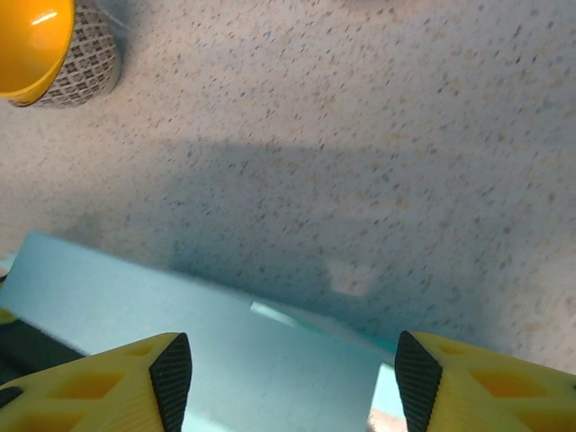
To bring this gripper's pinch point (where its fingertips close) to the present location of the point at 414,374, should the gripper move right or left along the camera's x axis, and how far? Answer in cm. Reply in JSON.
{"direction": "right", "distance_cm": 2.8}

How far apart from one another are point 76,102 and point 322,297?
26.4 cm

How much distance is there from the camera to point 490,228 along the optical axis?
0.169 metres

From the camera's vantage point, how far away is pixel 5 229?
0.418 metres

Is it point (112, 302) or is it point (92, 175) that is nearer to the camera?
point (112, 302)

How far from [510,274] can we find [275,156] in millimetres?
149

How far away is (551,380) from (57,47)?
391 millimetres

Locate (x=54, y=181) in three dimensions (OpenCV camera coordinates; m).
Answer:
(-0.250, -0.041, 0.371)

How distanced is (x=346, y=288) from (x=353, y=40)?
0.484ft

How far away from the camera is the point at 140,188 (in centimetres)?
29.9

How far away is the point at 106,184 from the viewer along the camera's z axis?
1.064 feet

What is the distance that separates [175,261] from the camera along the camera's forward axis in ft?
0.895

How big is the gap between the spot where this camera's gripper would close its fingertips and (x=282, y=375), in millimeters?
13

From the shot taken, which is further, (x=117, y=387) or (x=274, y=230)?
(x=274, y=230)

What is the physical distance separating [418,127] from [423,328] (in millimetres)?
106

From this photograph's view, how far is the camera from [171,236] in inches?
10.92

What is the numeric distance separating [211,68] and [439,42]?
0.163 metres

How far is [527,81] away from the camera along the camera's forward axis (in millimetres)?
165

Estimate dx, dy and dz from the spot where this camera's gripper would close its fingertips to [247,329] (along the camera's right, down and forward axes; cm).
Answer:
(-1.4, 0.0, 1.7)

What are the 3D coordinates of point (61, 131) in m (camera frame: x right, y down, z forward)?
(-0.242, -0.093, 0.370)

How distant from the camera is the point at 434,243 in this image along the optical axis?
18.1cm

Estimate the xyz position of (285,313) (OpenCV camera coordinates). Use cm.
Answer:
(-0.1, 2.9, 11.0)

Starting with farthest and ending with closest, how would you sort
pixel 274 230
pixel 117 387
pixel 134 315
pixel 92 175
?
pixel 92 175
pixel 274 230
pixel 134 315
pixel 117 387

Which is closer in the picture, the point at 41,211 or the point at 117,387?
the point at 117,387

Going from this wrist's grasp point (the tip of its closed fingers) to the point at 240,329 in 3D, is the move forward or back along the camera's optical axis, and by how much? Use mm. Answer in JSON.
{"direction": "forward", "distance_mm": 18}

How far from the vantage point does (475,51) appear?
177 millimetres

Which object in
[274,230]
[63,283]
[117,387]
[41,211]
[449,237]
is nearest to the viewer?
[117,387]
